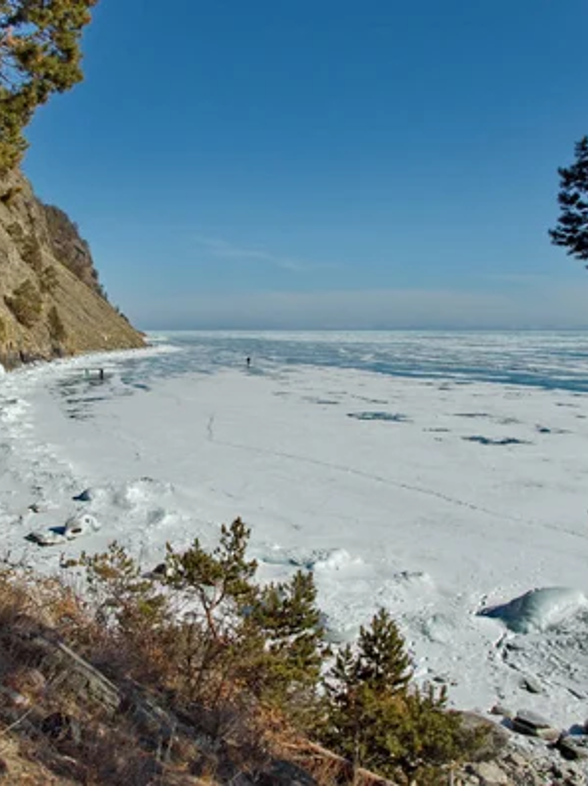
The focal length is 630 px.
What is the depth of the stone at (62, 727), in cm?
319.7
